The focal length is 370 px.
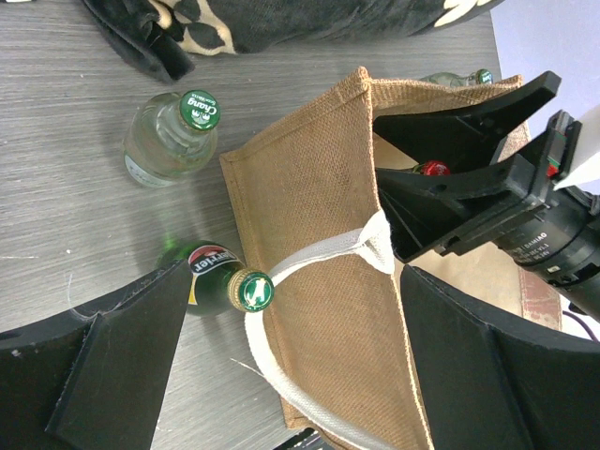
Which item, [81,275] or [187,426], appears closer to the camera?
[81,275]

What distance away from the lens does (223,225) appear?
0.417 metres

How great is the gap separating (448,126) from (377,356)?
0.180m

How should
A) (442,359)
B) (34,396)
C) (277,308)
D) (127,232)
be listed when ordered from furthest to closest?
(277,308) → (127,232) → (442,359) → (34,396)

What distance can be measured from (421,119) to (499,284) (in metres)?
0.197

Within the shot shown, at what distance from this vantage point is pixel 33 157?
324 mm

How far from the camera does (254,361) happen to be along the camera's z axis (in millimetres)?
429

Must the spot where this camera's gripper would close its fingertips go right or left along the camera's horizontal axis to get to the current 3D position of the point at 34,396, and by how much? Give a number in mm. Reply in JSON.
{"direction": "left", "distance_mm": 43}

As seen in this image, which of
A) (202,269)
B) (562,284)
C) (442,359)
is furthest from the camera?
(202,269)

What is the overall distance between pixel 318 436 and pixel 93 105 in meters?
0.463

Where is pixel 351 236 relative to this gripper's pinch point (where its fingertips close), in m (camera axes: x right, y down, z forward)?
(0.034, -0.011, 0.083)

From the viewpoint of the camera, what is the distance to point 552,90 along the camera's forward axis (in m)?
0.210

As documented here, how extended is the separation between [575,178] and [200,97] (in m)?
0.216

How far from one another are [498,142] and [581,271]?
9.5cm

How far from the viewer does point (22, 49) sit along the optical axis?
323 millimetres

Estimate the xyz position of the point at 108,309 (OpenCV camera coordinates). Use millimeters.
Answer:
(-48, 21, 91)

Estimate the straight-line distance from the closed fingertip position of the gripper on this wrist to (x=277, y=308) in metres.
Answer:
0.284

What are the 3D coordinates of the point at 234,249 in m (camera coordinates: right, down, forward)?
(-0.075, 0.026, 0.423)

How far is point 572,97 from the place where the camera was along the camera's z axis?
2.294ft

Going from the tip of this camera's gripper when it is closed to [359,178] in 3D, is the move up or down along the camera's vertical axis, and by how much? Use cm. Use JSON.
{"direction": "up", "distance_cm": 4.9}

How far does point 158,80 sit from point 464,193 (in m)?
0.333

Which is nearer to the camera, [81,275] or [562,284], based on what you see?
[562,284]

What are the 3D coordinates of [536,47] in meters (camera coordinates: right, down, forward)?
(0.470, -0.356, 0.721)

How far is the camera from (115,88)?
14.26 inches

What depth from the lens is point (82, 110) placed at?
1.136ft

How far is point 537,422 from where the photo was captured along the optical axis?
0.219 feet
